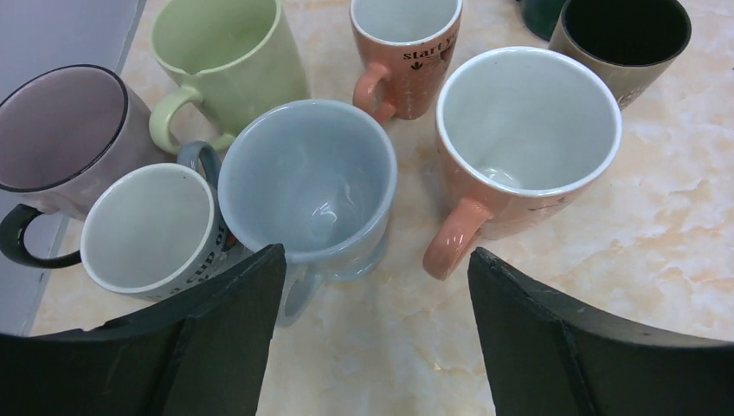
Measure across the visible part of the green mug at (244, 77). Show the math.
Real size ~ 9.3 cm
Edge pixels: (170, 77), (305, 77)
Size in pixels = 305 - 170 = 135 px
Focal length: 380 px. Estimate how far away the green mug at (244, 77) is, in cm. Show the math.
Depth = focal length * real size / size in pixels = 380 * 9.3 / 135 = 26.2 cm
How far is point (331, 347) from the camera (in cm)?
23.6
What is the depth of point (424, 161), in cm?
28.1
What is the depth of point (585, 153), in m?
0.181
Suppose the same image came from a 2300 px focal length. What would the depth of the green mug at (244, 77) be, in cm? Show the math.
Depth = focal length * real size / size in pixels = 2300 * 9.3 / 135 = 158.4 cm
